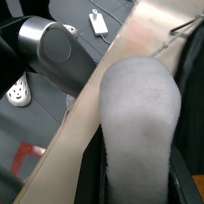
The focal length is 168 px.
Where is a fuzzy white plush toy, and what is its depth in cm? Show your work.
Pixel: (139, 127)
Edges: (102, 130), (174, 130)
Size in the image = 174 - 102 = 72 px
True size: about 2.6 cm
Depth = focal length * true size / size in the image = 168 * 2.6 / 72 = 6.1 cm
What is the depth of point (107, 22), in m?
1.043
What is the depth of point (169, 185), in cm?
6.3
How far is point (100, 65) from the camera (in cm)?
20.6
